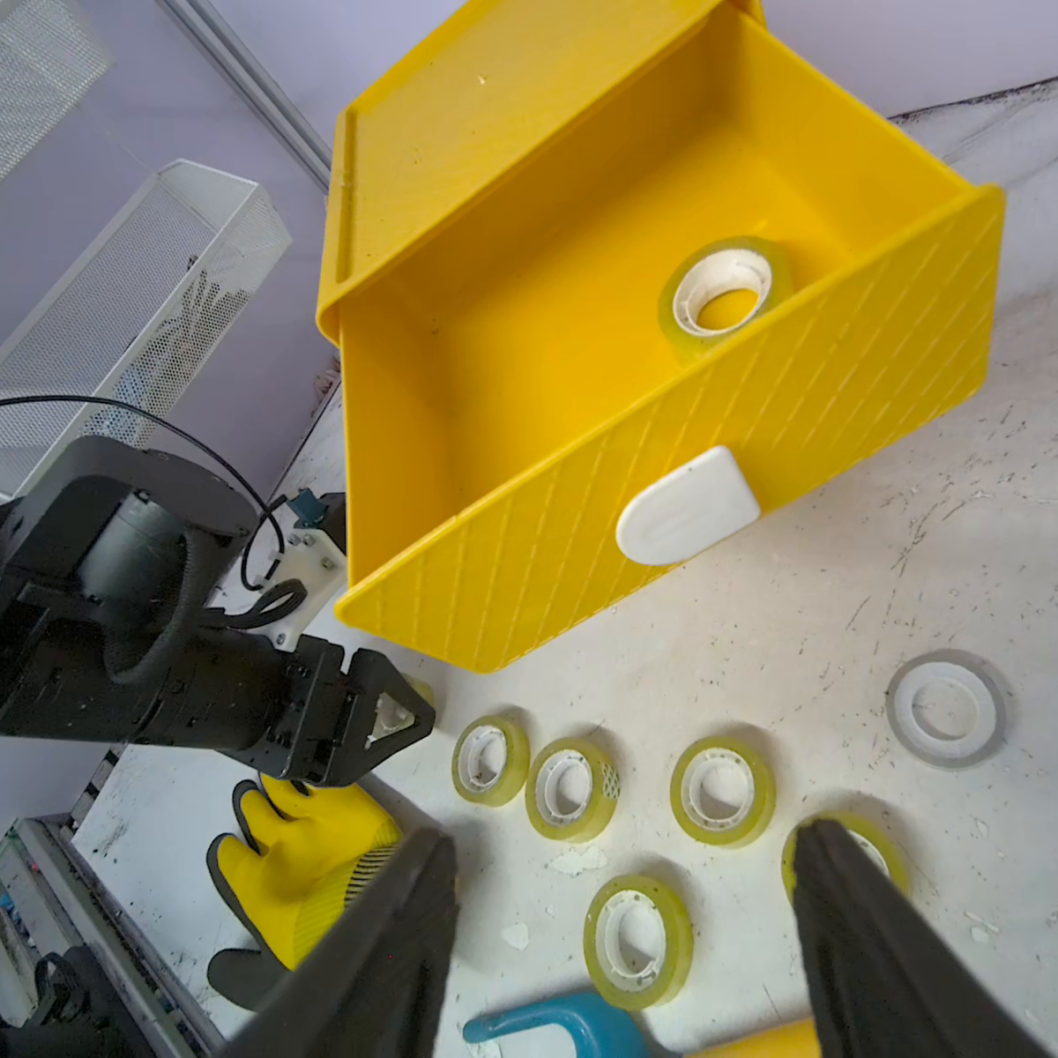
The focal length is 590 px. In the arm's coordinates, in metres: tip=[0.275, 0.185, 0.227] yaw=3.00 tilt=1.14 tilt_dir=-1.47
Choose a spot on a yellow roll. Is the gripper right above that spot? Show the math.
Yellow roll: pixel (637, 964)
Where the gripper would land: (851, 930)
Gap right in the picture ≈ -0.098 m
Gap up in the picture ≈ -0.012 m
Picture right, in the arm's axes = (cos(yaw), sin(yaw)) = (cos(3.00), sin(3.00)) = (-0.990, 0.141)
Picture up, in the arm's axes = (-sin(yaw), cos(yaw)) = (-0.141, -0.990)
Move = gap right · picture right + gap up · picture up = -0.098 · (-0.990, 0.141) + (-0.012) · (-0.141, -0.990) = (0.099, -0.002) m
Target = tip + move = (0.275, 0.185) + (0.099, -0.002) = (0.374, 0.183) m
Length of the move = √(0.099² + (-0.002)²) = 0.099 m
Lined up (within 0.02 m)? 0.099 ≥ 0.02, so no
